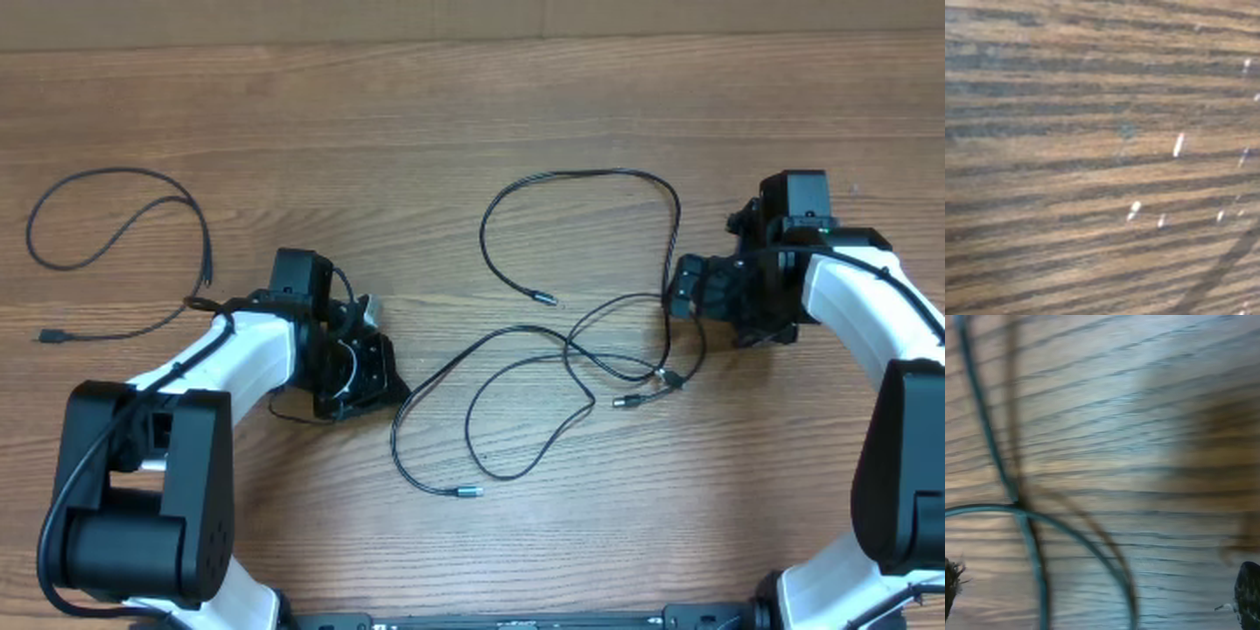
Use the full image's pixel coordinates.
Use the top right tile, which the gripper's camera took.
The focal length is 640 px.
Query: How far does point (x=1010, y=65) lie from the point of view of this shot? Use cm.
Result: 7 cm
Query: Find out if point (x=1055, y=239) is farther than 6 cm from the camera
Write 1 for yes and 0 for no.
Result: 1
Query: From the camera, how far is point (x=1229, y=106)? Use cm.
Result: 9 cm
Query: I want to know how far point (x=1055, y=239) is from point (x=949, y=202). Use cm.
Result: 2 cm
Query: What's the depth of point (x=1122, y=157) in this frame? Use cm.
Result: 8 cm
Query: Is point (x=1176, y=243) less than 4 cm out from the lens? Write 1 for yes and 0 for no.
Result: 0
